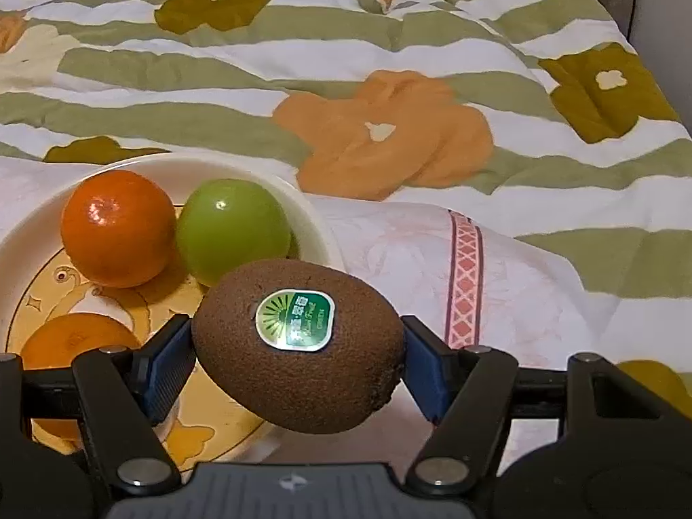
At the same distance, could all of the large shiny orange mandarin at x=119, y=220 be captured in a frame sized to just contain the green-and-white sticker at x=292, y=319?
No.

Along a one-metre shelf, which could you line up more of, end to end: the brown kiwi at x=311, y=392 or the green-and-white sticker at x=292, y=319?
The green-and-white sticker.

To pass between the brown kiwi at x=311, y=392 and the large shiny orange mandarin at x=119, y=220 without going around either, which side of the large shiny orange mandarin at x=119, y=220 should the fingers skim past, left or right?
Right.

If the image is read out row by row starting from the top, is the brown kiwi at x=311, y=392 reached before the glossy green round apple at x=233, y=224?
No.

A gripper starting at the camera moves straight at a fixed speed. Which of the green-and-white sticker at x=292, y=319 or the large shiny orange mandarin at x=119, y=220 takes less time to reach?
The green-and-white sticker.

If this photo were flipped top to bottom, would the brown kiwi at x=311, y=392 appear to the right or left of the large shiny orange mandarin at x=119, y=220?
Right.

